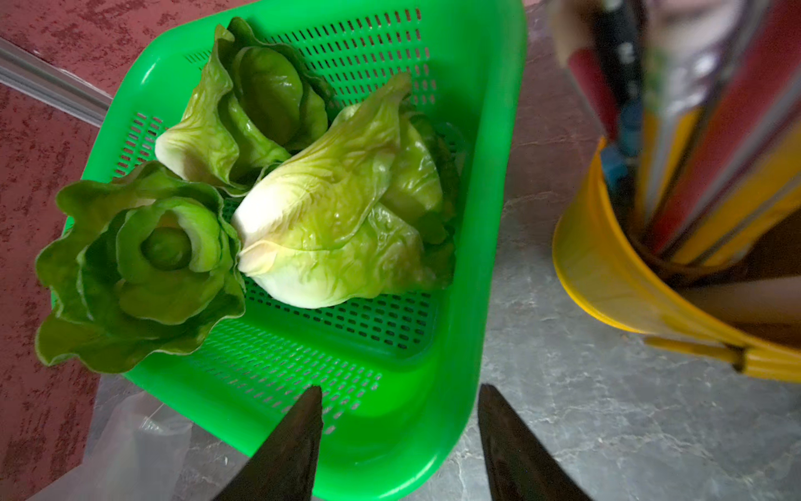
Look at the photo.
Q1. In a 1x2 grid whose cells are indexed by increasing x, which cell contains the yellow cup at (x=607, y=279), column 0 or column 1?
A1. column 1

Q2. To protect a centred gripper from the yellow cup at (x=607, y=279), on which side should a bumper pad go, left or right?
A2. right

